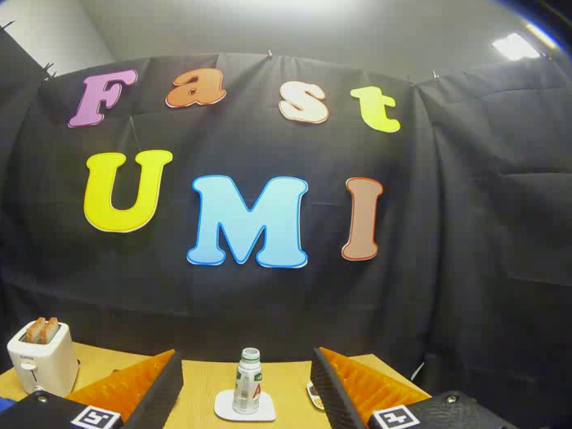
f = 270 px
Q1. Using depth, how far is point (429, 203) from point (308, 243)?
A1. Roughly 45.4 cm.

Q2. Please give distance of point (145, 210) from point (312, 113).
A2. Roughly 61.3 cm.

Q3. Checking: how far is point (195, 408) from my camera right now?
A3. Roughly 34.7 cm.

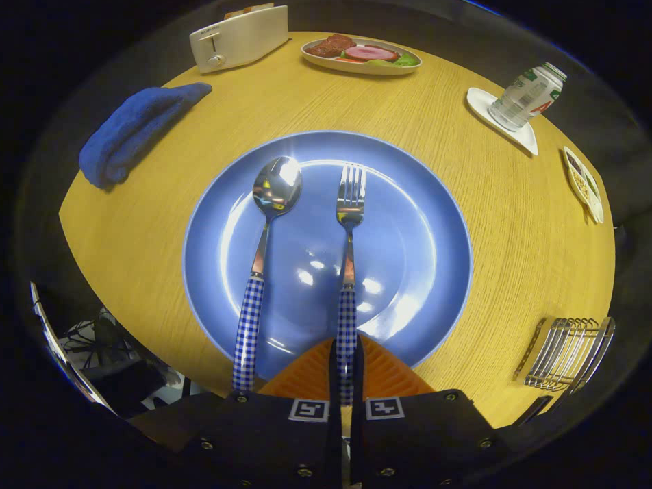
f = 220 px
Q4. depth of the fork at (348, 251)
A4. Roughly 15.3 cm.

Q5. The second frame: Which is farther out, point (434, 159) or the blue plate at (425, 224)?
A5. Point (434, 159).

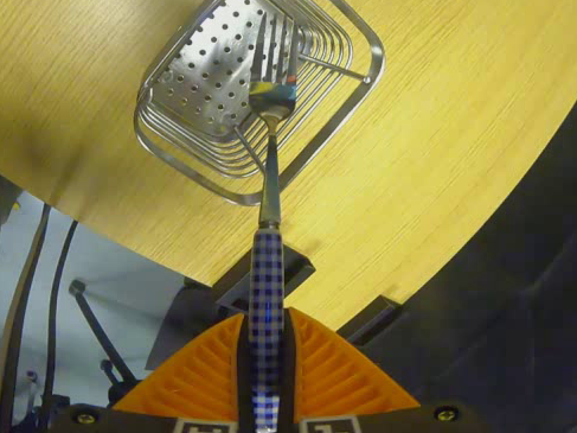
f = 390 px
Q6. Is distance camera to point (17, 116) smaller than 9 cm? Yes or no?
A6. No.

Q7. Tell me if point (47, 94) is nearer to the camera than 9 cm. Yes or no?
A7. No.

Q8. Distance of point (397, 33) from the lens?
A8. Roughly 24.4 cm.

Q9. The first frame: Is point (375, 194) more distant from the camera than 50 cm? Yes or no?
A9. Yes.

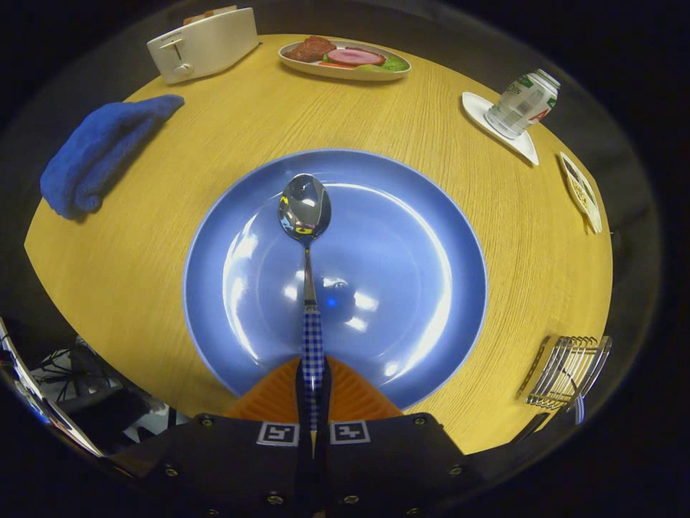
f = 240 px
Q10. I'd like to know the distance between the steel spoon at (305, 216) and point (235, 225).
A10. Roughly 4.6 cm.

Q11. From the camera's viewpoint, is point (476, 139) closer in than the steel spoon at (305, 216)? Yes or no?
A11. No.

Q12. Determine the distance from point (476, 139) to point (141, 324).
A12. Roughly 41.3 cm.

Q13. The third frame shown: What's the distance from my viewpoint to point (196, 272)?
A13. Roughly 30.5 cm.

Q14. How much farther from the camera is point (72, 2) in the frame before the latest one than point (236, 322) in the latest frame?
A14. 3.7 cm.

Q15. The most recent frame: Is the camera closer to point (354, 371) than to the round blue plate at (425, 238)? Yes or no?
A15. Yes.

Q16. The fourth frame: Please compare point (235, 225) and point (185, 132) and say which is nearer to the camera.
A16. Point (235, 225).

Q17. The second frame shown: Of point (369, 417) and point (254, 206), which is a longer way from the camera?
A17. Point (254, 206).

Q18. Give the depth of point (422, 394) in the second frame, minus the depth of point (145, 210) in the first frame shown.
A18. -59.1 cm.

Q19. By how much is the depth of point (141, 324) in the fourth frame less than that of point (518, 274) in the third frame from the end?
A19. 3.3 cm.

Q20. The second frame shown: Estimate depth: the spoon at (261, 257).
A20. Roughly 14.3 cm.

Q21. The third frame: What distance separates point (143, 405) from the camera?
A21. Roughly 8.3 cm.

